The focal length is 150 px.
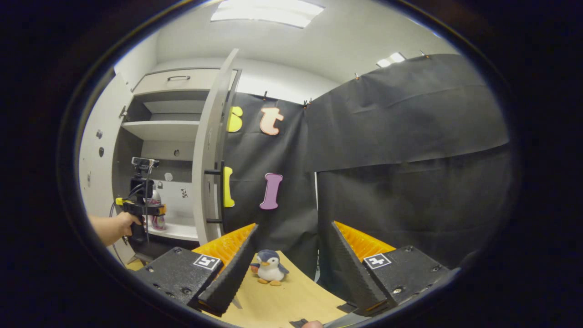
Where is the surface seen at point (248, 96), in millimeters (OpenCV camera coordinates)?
(-364, -669, 1052)

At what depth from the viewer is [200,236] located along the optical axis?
16.5 cm

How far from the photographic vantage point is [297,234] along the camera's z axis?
1004 mm

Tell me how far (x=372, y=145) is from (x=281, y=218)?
2.750 ft

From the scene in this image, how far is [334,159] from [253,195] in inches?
23.87

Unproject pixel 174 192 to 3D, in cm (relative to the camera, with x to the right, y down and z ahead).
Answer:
(-56.2, 14.2, 51.1)

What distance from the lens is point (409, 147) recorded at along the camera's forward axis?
18.98 inches

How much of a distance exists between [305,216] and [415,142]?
94.2 centimetres

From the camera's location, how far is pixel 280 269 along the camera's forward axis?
48.1cm

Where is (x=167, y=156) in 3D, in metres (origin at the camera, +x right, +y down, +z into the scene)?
(-0.613, -0.052, 0.514)

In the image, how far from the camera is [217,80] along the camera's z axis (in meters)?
0.203

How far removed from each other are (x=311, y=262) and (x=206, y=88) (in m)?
1.544

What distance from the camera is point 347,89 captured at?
2.568 ft

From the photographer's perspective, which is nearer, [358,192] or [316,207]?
[358,192]

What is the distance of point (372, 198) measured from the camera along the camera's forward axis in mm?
689

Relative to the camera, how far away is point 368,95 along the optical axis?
0.643 m

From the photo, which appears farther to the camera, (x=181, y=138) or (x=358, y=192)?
(x=358, y=192)

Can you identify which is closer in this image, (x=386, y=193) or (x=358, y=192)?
(x=386, y=193)

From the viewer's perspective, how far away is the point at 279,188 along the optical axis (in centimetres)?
104.2

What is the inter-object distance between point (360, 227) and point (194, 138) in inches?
40.30

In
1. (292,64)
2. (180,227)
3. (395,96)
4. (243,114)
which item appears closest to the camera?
(180,227)

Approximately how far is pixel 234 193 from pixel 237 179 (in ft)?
0.362

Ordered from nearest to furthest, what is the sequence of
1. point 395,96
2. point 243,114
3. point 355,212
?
point 395,96
point 355,212
point 243,114
